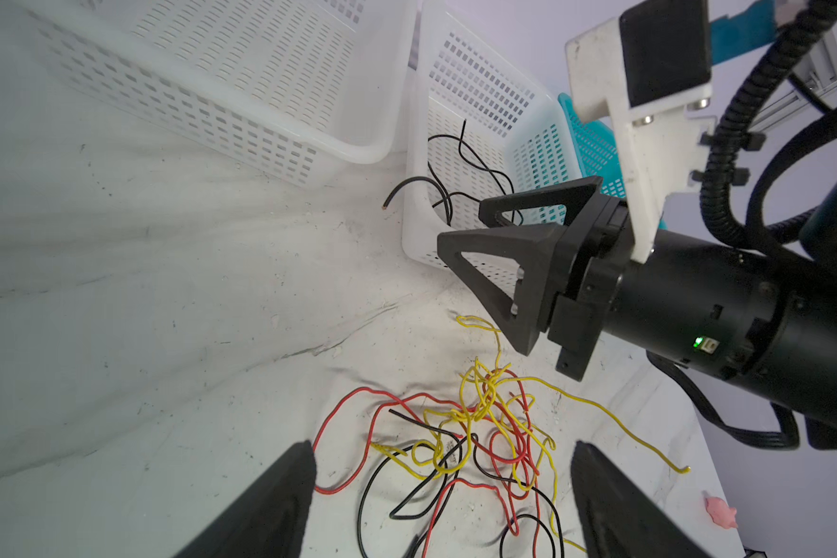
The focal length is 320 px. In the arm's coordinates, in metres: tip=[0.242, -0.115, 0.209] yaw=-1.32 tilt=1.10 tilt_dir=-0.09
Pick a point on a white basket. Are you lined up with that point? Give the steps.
White basket: pixel (273, 79)
Where the gripper would land, going straight down: (297, 476)
Error right in the image ≈ -0.105 m
Error up in the image ≈ 0.344 m
Image right, in the arm's axes = (cos(yaw), sin(yaw)) = (cos(-1.32), sin(-1.32)) = (0.248, -0.969)
Image up, in the arm's axes = (-sin(yaw), cos(yaw)) = (0.969, 0.248)
Move = error right × image right + error up × image up = -0.105 × (0.248, -0.969) + 0.344 × (0.969, 0.248) = (0.307, 0.187) m
Target = tip + move = (0.242, -0.115) + (0.307, 0.187) = (0.549, 0.072) m
Distance to move = √(0.307² + 0.187²) = 0.359 m
Lined up (within 0.02 m)? 0.359 ≥ 0.02, so no
